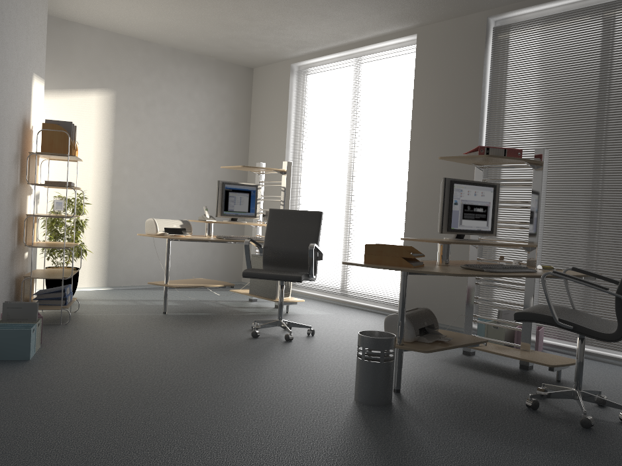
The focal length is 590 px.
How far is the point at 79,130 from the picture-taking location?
21.5 feet

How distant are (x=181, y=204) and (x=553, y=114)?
177 inches

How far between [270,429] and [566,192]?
3.44 meters

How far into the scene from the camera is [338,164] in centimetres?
710

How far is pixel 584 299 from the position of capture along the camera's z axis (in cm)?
481

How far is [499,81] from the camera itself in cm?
542

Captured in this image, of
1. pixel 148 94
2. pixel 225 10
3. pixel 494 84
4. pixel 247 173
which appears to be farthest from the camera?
pixel 247 173

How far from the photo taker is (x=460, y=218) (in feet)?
13.2

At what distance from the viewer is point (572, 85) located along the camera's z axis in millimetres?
4931

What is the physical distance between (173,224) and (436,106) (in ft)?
9.28

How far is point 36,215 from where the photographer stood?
4.60 metres

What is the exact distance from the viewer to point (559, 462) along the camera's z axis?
8.36ft

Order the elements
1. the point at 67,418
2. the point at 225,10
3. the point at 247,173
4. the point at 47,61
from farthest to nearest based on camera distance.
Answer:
the point at 247,173 > the point at 47,61 > the point at 225,10 > the point at 67,418

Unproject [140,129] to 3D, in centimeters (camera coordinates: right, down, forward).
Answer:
(-206, -125, 704)

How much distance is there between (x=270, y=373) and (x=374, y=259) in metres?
0.97

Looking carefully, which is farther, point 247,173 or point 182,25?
point 247,173

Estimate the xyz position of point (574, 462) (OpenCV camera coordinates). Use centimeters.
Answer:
(114, 99, 256)

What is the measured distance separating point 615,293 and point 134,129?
18.6 feet

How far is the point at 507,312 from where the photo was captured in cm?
496

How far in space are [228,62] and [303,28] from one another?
1.86 m

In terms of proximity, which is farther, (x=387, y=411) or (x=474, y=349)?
(x=474, y=349)

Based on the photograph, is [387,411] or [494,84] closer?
[387,411]

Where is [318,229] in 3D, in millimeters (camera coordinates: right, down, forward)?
(62, -31, 5039)
